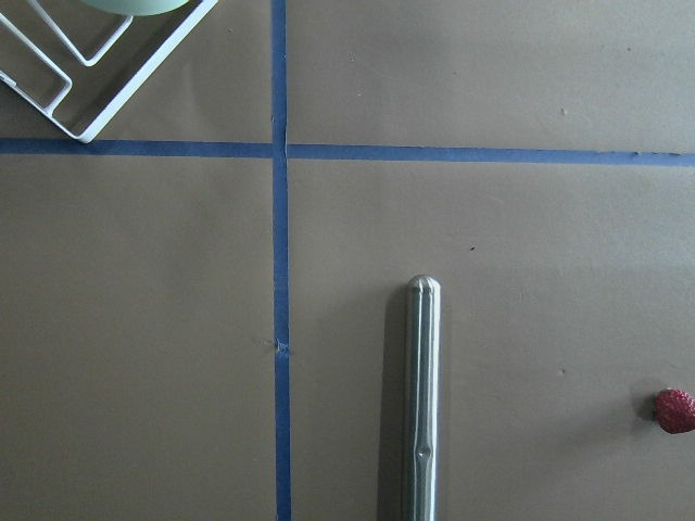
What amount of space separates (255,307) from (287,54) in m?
0.171

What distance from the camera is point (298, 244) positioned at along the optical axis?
0.344 meters

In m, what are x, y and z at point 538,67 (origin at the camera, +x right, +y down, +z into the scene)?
(0.137, -0.141, 0.364)

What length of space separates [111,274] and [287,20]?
0.670 feet

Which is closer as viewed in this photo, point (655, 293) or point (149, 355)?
point (149, 355)

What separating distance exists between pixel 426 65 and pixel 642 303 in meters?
0.239

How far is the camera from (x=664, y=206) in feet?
1.250

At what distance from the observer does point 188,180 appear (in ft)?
1.090

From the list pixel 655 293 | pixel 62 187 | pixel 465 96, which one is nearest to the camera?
pixel 62 187

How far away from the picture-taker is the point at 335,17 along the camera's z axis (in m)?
0.343

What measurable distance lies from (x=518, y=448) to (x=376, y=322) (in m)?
0.142

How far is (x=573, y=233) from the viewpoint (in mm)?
372

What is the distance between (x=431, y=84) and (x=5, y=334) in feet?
1.069

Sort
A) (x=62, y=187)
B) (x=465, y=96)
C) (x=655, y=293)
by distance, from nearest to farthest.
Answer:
(x=62, y=187) → (x=465, y=96) → (x=655, y=293)

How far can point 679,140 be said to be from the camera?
381 mm

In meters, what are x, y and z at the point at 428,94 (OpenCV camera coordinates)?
(0.056, -0.118, 0.353)

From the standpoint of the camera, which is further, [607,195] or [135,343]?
[607,195]

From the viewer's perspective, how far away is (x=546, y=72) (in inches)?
14.37

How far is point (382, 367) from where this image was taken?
35.4 centimetres

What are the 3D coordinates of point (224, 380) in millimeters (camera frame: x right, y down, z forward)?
(-83, 79, 339)

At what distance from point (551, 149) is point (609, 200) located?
60 mm

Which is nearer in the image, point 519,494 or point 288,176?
point 288,176

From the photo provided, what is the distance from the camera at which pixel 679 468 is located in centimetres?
38.9
